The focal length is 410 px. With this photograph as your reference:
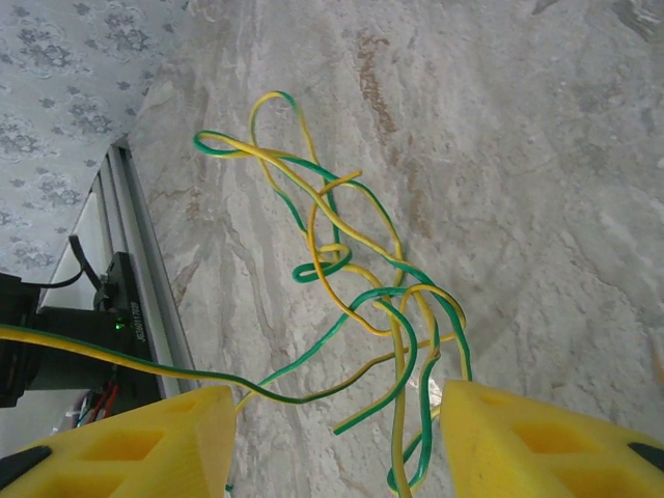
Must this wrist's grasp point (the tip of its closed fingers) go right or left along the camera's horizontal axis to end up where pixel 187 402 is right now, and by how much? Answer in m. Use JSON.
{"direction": "left", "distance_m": 0.031}

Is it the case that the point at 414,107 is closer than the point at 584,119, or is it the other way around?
the point at 584,119

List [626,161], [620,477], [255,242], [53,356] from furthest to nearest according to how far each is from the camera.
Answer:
[53,356] > [255,242] > [626,161] > [620,477]

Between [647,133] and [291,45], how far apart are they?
21.1 centimetres

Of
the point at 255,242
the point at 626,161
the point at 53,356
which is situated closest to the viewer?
the point at 626,161

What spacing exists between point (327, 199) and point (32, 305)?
23.2cm

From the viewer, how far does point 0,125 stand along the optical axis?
0.46 metres

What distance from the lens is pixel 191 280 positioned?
28.8cm

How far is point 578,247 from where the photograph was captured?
0.390 feet

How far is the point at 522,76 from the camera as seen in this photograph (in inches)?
5.62

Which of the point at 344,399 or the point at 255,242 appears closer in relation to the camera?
the point at 344,399

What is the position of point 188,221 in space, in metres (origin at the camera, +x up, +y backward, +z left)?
(0.022, -0.311, 0.111)

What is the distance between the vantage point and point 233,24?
33.0cm

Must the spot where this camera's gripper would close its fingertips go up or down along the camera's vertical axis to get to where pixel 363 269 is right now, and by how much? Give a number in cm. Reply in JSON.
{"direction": "up", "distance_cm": 2.7}

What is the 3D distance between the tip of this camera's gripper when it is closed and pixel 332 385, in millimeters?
84

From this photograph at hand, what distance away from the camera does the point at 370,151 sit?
0.616ft

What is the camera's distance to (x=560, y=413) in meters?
0.07

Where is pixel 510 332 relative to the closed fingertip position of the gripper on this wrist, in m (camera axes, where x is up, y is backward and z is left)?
(0.009, -0.034, -0.055)

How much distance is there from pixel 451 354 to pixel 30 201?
597mm

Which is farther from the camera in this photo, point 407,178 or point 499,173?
point 407,178

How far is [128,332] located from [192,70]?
0.24 m

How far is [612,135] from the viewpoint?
11.9 centimetres

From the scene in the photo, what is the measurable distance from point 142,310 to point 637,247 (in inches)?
13.31

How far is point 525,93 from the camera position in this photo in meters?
0.14

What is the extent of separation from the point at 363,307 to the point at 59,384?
0.26 metres

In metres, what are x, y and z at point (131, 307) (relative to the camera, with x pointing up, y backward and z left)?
(-0.049, -0.340, 0.171)

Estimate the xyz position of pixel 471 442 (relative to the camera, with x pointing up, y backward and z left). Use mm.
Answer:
(-36, -76, -26)
